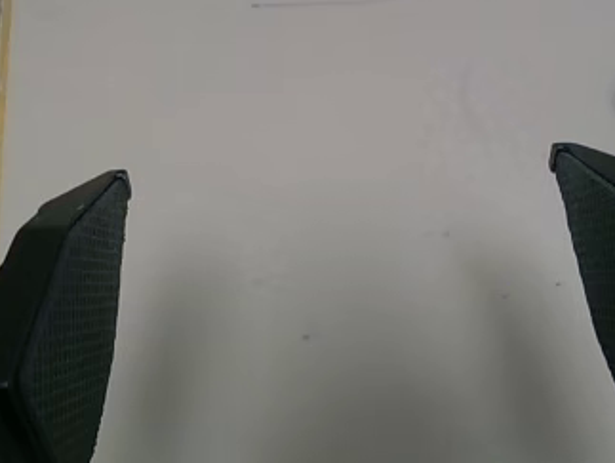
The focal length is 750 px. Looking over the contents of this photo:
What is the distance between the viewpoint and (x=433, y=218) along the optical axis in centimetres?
19.8

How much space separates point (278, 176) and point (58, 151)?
0.067 metres

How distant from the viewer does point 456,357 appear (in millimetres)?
170

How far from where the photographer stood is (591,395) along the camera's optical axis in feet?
0.533

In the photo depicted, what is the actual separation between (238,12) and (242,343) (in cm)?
14.5

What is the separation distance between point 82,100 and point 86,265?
14.4cm

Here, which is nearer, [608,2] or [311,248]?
[311,248]

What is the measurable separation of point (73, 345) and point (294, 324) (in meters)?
0.084

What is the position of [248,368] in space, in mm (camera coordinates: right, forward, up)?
(-13, 170, -30)

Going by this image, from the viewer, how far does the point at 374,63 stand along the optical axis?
24.8 cm

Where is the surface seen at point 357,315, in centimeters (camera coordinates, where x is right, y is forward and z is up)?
(1.1, 17.8, -1.9)

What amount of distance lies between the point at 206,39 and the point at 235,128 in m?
0.052

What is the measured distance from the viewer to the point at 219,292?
7.24 inches

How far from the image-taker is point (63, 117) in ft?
0.754

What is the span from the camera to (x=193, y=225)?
0.650 feet

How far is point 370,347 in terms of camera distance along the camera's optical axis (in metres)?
0.172

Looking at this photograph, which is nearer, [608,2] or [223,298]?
[223,298]

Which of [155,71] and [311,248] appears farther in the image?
[155,71]

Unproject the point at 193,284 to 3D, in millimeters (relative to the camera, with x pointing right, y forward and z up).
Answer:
(-28, 185, -13)

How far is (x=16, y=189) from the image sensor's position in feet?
0.679

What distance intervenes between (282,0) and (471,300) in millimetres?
149
